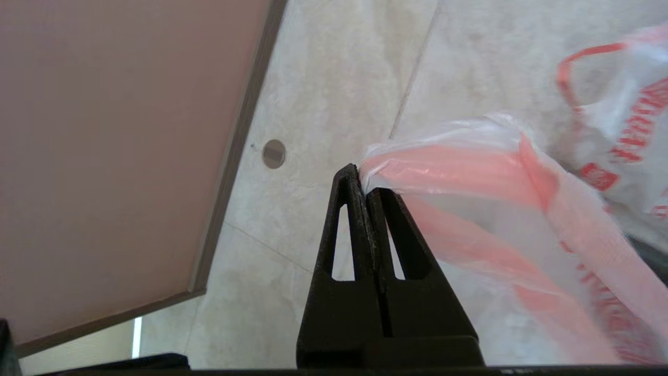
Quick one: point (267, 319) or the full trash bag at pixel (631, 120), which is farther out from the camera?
Point (267, 319) is the more distant one.
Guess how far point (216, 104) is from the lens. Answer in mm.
It's roughly 630 millimeters from the lens.
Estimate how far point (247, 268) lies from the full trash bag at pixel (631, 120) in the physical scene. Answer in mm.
roughly 661 millimeters
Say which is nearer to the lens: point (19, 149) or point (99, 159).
Point (19, 149) is closer.
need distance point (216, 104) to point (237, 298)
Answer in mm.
That's roughly 413 millimeters.
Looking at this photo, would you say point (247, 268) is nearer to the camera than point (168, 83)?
No
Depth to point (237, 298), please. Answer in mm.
Estimated at 735 millimeters.
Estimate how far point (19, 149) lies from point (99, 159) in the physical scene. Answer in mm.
92 millimeters or so.
